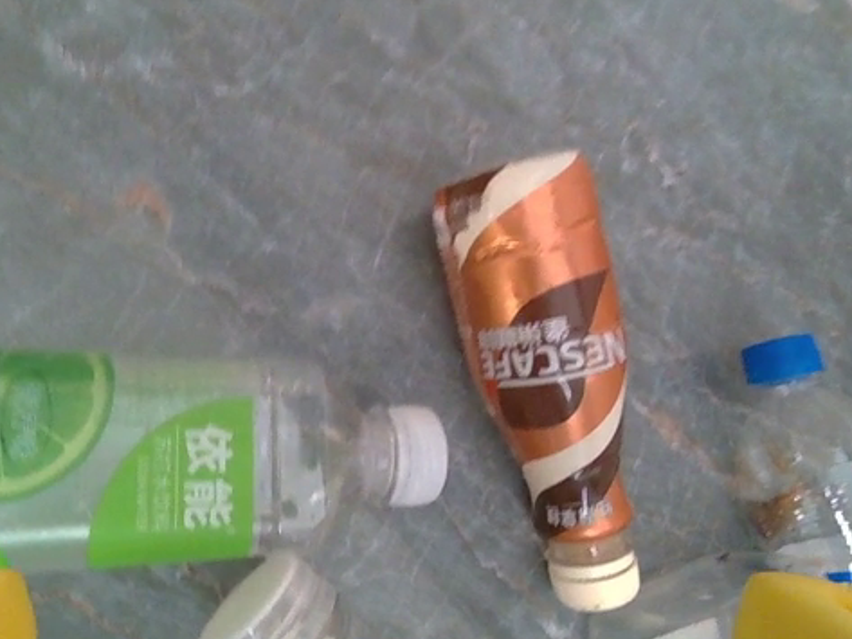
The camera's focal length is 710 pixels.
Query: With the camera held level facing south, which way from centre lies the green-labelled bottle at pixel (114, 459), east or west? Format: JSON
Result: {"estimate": "east"}
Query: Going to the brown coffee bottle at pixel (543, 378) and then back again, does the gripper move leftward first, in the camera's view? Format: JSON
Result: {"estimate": "no"}
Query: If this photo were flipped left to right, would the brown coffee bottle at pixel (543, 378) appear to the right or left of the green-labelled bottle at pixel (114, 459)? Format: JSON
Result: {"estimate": "left"}
